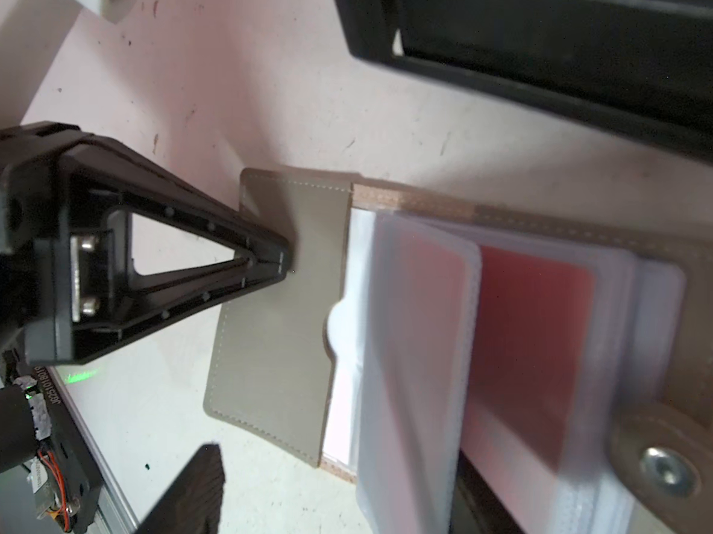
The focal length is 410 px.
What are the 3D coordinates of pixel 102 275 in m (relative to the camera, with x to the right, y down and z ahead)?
(-0.086, 0.002, 0.132)

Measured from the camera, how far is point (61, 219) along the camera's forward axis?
4.57 inches

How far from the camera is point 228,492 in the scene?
0.707 ft

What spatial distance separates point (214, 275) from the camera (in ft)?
0.50

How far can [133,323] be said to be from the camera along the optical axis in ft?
0.46

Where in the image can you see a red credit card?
(532,325)

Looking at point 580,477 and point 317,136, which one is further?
point 317,136

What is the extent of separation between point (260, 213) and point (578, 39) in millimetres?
127

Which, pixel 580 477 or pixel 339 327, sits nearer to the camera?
pixel 580 477

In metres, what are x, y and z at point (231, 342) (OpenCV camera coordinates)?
(-0.061, 0.033, 0.195)

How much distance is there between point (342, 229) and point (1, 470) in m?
0.37

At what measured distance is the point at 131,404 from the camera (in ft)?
0.87

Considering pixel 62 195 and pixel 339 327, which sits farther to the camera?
pixel 339 327

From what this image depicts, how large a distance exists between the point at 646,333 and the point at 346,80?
111mm

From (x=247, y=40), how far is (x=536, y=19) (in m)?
0.12

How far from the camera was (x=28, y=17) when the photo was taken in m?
0.10

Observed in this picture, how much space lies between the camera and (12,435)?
32.3cm

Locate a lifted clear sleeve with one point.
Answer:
[408, 374]

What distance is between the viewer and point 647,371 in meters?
0.10
